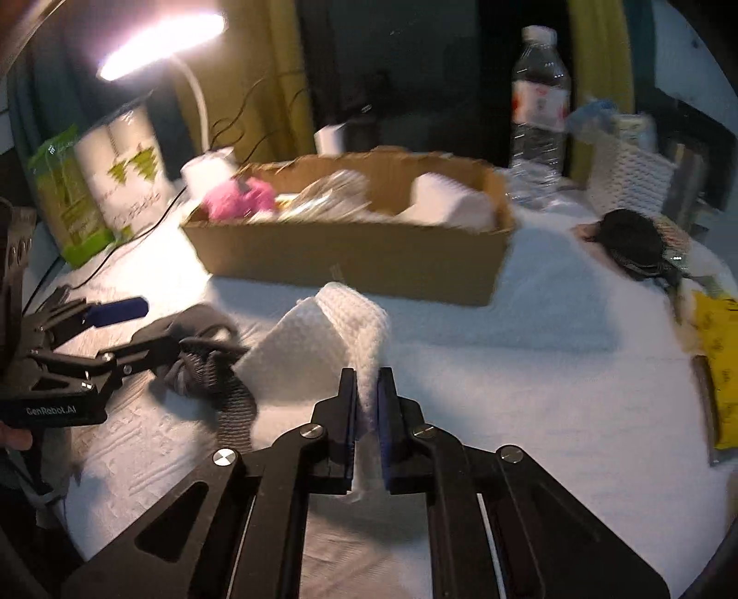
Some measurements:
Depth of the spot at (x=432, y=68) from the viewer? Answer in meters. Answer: About 0.549 meters
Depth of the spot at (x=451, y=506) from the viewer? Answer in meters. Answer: About 0.047 meters
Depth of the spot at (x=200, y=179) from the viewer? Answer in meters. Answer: About 0.362 meters
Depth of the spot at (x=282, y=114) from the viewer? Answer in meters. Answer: About 0.498 meters
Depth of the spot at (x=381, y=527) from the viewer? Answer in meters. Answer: About 0.105 meters
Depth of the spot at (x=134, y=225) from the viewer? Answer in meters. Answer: About 0.345 meters
